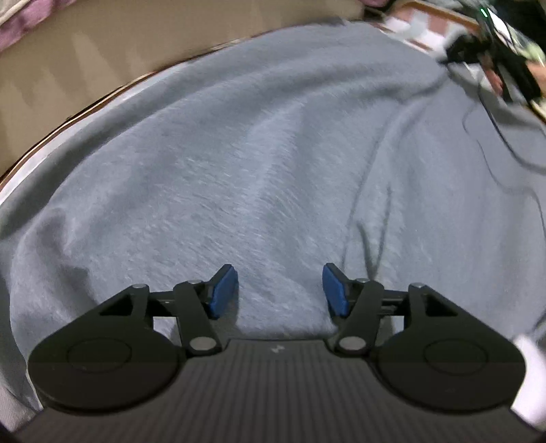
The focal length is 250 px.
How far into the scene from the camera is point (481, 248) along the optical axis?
16.8 centimetres

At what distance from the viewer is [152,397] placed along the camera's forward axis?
1.51 inches

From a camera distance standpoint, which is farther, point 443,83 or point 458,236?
point 443,83

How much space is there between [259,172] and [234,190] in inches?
0.98

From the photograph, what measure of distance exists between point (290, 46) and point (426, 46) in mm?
460

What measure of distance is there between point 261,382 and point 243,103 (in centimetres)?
25.9

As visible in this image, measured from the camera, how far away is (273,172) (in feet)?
0.654

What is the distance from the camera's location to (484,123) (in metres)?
0.282

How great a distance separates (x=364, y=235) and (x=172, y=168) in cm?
16.5

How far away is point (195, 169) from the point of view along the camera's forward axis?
0.205 metres

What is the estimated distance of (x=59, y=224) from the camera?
0.173 meters

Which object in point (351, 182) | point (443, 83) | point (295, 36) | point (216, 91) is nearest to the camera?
point (351, 182)

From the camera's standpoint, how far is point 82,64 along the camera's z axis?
0.818ft

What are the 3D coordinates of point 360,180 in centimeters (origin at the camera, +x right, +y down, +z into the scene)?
(7.1, -2.6, 20.6)

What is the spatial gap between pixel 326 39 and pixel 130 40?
356 mm

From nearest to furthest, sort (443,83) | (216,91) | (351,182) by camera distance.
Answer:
(351,182) < (216,91) < (443,83)

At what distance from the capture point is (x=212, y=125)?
0.768ft

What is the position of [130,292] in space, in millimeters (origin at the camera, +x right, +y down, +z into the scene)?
(-57, 32, 84)

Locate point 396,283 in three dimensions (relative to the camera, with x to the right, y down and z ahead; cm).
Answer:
(8.1, 4.9, 15.5)

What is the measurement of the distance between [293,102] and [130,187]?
188mm

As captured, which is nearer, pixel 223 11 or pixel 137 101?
pixel 137 101

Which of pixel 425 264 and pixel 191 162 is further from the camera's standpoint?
pixel 191 162

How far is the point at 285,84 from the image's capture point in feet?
0.909
